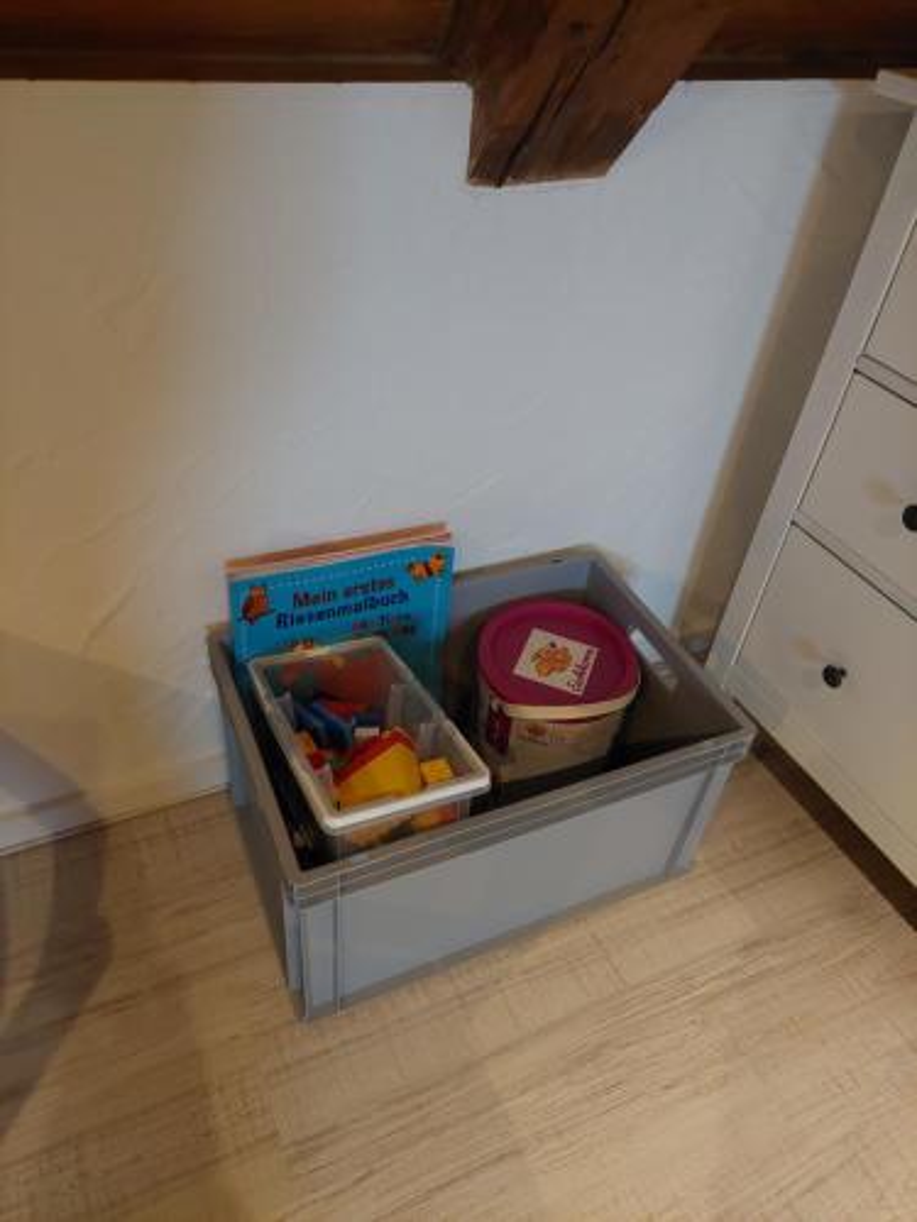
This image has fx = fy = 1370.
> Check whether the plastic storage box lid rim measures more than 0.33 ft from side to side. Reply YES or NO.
YES
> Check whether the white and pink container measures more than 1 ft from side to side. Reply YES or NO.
NO
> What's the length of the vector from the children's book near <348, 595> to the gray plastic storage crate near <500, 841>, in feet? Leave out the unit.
1.1
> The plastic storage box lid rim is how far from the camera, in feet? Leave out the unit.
4.5
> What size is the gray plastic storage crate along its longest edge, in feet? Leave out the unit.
1.8
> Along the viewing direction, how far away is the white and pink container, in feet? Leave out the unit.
5.2
